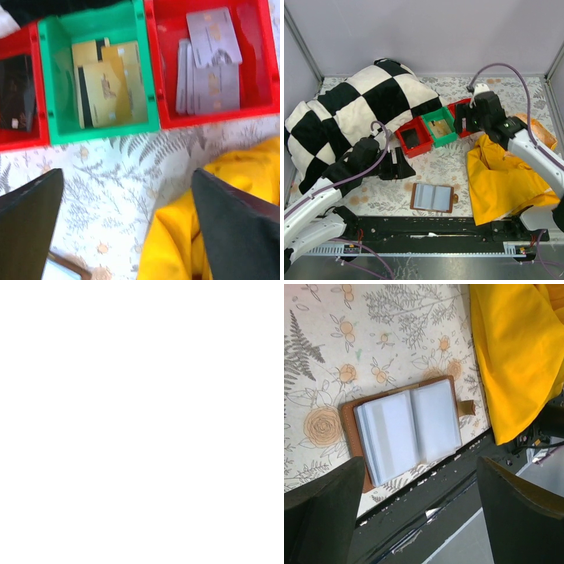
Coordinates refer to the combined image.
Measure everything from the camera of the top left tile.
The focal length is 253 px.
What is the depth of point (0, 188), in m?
0.37
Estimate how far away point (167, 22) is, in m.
0.34
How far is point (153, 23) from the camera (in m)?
0.27
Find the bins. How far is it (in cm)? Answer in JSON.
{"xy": [105, 93], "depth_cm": 34.2}
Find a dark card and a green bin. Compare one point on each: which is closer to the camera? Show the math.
Dark card: at (15, 94), depth ≈ 35.8 cm
Green bin: at (88, 133), depth ≈ 27.1 cm
Compare the depths: 27.1 < 35.8
Closer to the camera: green bin
